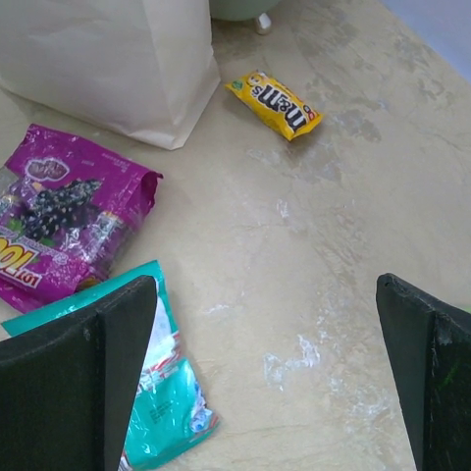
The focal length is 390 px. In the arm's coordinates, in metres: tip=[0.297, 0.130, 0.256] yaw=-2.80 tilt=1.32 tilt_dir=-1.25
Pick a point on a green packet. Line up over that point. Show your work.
Green packet: at (171, 421)
Spot straight below the gripper: (249, 361)
Gap right in the picture ≈ -0.065 m
Gap up in the picture ≈ -0.052 m
Picture right, in the arm's axes = (cos(yaw), sin(yaw)) = (cos(-2.80), sin(-2.80)) = (-0.942, -0.335)
Picture up, in the arm's axes = (-sin(yaw), cos(yaw)) = (0.335, -0.942)
Move = gap right · picture right + gap up · picture up = -0.065 · (-0.942, -0.335) + (-0.052) · (0.335, -0.942) = (0.044, 0.071) m
Target = tip + move = (0.297, 0.130) + (0.044, 0.071) = (0.341, 0.201) m
Length of the move = √(0.044² + 0.071²) = 0.084 m
Lined up before moving (within 0.02 m)? 0.084 ≥ 0.02, so no
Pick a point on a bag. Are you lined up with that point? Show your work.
Bag: at (44, 233)
Spot straight below the gripper: (249, 361)
Gap right in the picture ≈ -0.190 m
Gap up in the picture ≈ 0.105 m
Picture right, in the arm's axes = (cos(yaw), sin(yaw)) = (cos(-2.80), sin(-2.80)) = (-0.942, -0.335)
Picture up, in the arm's axes = (-sin(yaw), cos(yaw)) = (0.335, -0.942)
Move = gap right · picture right + gap up · picture up = -0.190 · (-0.942, -0.335) + 0.105 · (0.335, -0.942) = (0.214, -0.035) m
Target = tip + move = (0.297, 0.130) + (0.214, -0.035) = (0.511, 0.095) m
Length of the move = √(0.214² + (-0.035)²) = 0.217 m
Lined up (within 0.02 m)? 0.217 ≥ 0.02, so no
